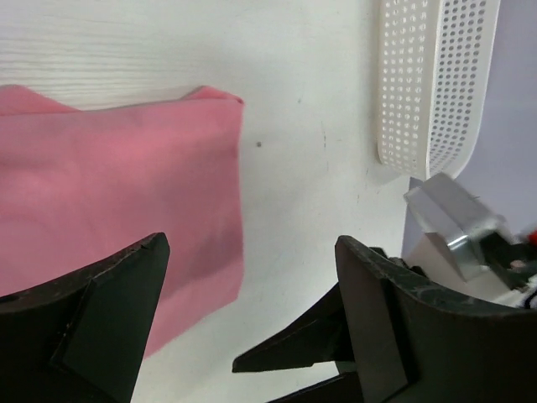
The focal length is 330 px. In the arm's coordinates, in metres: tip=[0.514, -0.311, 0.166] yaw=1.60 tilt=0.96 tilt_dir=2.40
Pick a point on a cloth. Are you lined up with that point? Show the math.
Cloth: at (96, 180)
Going straight down, the gripper lands at: (124, 193)
Error right in the image: about -0.020 m
Error up in the image: about 0.013 m
Image right, in the arm's axes = (cos(yaw), sin(yaw)) = (cos(1.60), sin(1.60)) = (-0.029, 1.000)
Image up, in the arm's axes = (-sin(yaw), cos(yaw)) = (-1.000, -0.029)
Move = error right * image right + error up * image up = -0.020 * (-0.029, 1.000) + 0.013 * (-1.000, -0.029) = (-0.012, -0.020) m
Goal = tip + move = (0.514, -0.311) + (-0.012, -0.020) = (0.502, -0.331) m
Distance to move = sqrt((-0.012)^2 + (-0.020)^2) = 0.023 m
Lined up (within 0.02 m)? 0.023 >= 0.02, so no
